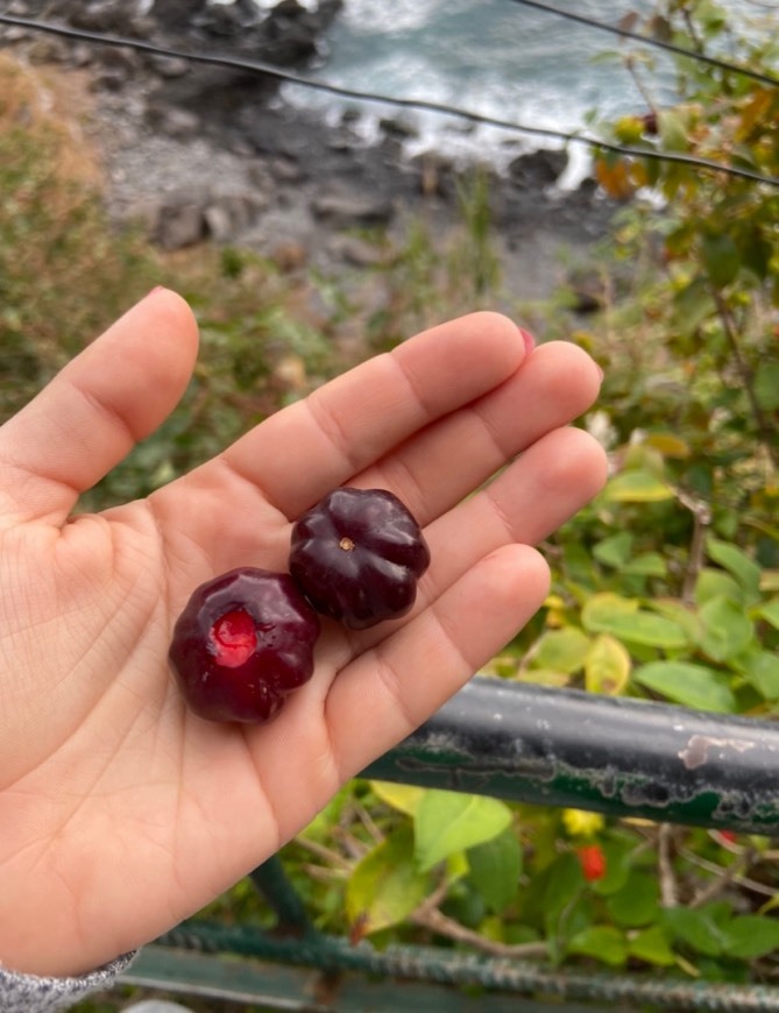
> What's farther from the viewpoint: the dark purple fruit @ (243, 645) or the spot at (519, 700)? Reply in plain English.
I'd go with the dark purple fruit @ (243, 645).
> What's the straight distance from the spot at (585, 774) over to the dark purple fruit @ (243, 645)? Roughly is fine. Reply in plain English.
Straight line: 77 mm.
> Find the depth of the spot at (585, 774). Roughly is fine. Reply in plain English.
225 mm or so.
